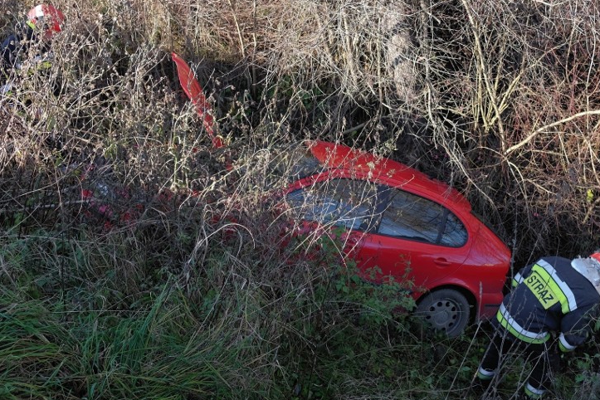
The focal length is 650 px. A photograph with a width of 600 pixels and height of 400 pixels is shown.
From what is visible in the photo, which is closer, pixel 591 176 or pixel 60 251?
pixel 60 251

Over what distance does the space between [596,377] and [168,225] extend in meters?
3.19

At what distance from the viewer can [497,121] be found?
25.2 feet

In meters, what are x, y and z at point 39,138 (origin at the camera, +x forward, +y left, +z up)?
(5.12, 2.03, 0.48)

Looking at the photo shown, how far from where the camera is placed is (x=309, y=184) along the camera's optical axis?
5.42 m

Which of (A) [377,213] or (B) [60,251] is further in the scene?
(A) [377,213]

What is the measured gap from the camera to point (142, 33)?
8042 mm

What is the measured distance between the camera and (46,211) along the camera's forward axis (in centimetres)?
502

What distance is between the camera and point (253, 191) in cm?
493

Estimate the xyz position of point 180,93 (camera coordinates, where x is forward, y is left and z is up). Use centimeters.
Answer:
(760, 139, 124)

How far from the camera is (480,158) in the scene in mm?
7741

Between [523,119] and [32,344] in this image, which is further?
[523,119]

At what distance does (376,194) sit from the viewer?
17.4 feet

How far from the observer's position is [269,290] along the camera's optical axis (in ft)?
15.0

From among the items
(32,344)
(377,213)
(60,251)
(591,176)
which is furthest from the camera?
(591,176)

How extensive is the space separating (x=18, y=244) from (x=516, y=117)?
18.3 ft

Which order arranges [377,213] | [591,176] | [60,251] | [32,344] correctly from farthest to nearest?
[591,176] → [377,213] → [60,251] → [32,344]

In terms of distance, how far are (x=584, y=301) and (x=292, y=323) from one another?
235 cm

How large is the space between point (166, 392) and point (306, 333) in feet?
3.86

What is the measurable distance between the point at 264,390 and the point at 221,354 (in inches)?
13.6

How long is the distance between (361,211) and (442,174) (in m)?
2.34

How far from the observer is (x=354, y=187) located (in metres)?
5.54

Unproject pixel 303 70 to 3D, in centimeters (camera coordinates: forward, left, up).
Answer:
(773, -4, 154)
